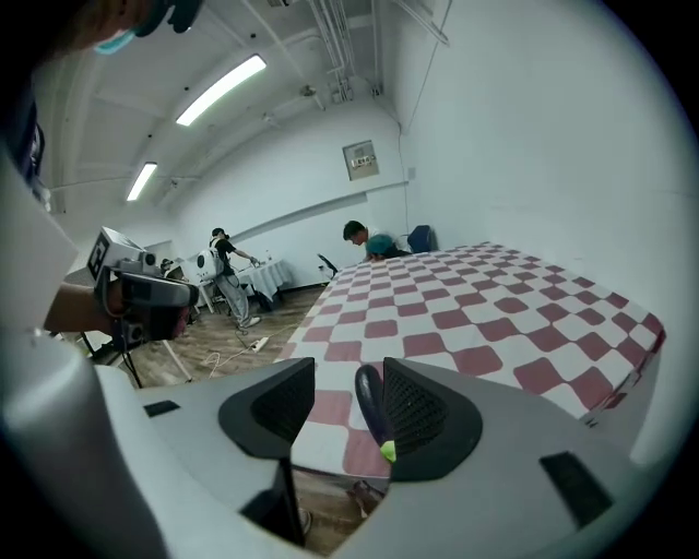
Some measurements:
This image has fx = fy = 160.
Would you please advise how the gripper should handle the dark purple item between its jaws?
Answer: Hold it gently but steadily, so that it is neither squashed nor dropped.
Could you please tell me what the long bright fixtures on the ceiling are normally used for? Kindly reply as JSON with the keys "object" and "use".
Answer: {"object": "ceiling lights", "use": "lighting up the room"}
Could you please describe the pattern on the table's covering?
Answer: It has a checkered pattern of dusky red and white squares with rounded corners.
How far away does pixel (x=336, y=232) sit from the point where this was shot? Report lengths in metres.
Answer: 2.75
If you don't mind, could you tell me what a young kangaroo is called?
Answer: A joey.
